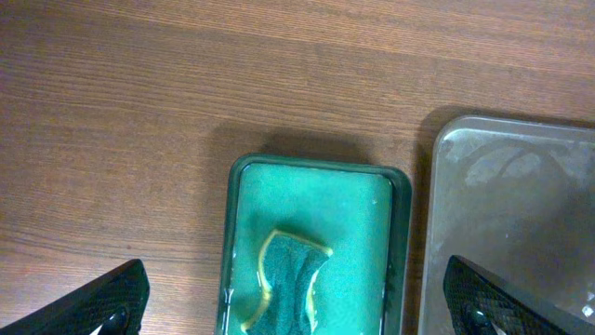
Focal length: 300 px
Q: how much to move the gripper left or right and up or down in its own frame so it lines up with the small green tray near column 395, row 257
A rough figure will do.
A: right by 11 centimeters / down by 16 centimeters
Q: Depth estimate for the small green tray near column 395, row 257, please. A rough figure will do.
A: 33 centimeters
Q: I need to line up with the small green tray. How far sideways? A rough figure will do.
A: right by 11 centimeters
